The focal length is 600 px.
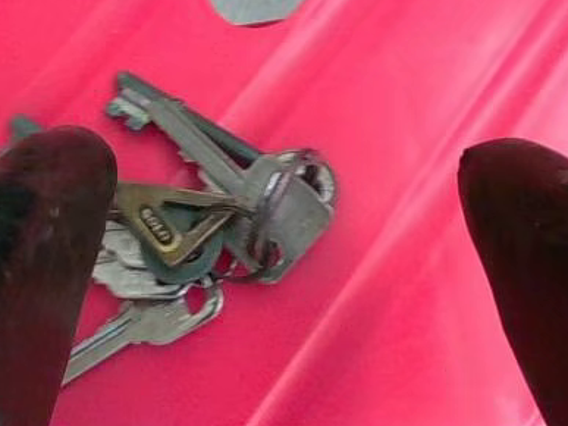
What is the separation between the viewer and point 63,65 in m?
0.15

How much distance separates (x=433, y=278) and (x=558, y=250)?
67 millimetres

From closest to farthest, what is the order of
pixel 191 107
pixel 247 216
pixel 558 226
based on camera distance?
pixel 558 226 → pixel 247 216 → pixel 191 107

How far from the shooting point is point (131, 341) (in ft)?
0.43

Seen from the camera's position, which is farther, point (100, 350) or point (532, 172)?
point (100, 350)

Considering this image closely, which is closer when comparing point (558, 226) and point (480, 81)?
point (558, 226)

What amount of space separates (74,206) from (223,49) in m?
0.09

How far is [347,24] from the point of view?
0.15 m

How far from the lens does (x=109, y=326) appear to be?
0.13 metres

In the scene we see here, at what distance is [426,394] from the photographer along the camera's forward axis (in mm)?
132

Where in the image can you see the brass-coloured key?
(157, 228)

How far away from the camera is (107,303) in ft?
0.44

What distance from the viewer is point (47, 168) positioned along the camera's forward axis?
7.7 centimetres

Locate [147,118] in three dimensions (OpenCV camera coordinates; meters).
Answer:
(-0.035, -0.024, 0.145)

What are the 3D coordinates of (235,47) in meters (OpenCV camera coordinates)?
(-0.013, -0.045, 0.155)

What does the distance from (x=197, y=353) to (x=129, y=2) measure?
0.313 feet

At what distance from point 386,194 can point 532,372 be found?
66mm

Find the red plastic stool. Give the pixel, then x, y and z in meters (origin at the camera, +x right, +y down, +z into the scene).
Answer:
(493, 30), at (0.055, -0.049, 0.154)

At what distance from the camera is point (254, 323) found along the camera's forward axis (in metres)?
0.14
